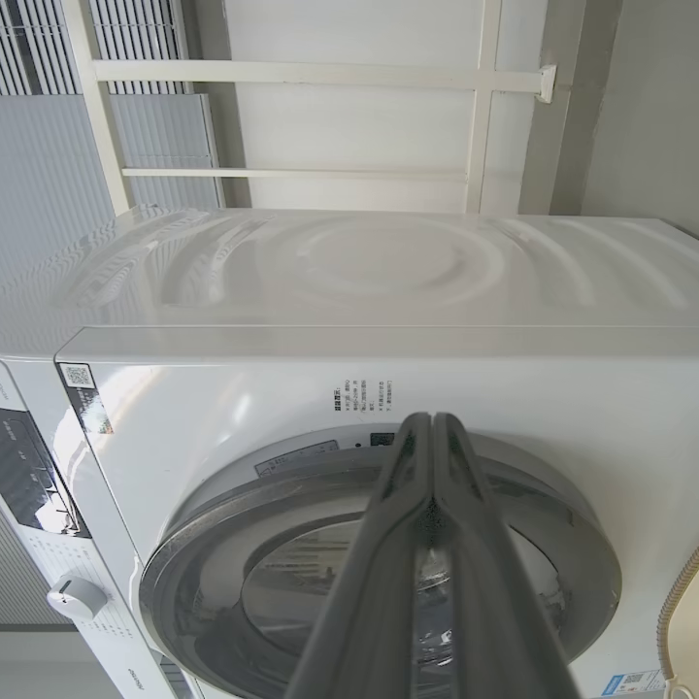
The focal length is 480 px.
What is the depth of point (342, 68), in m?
0.928
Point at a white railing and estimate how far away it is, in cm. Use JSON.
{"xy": [481, 79], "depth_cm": 97.3}
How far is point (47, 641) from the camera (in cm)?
146.6
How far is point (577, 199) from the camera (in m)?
1.011
